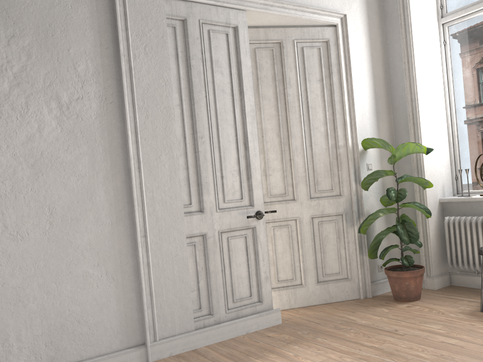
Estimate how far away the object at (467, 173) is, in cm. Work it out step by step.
Edge pixels: (467, 168), (468, 196)
Real size ≈ 28.9 cm
Apparent size = sqrt((468 - 467)^2 + (196 - 168)^2) = 28 px
Focal length ≈ 480 px
Depth = focal length * real size / apparent size = 480 * 28.9 / 28 = 495.4 cm
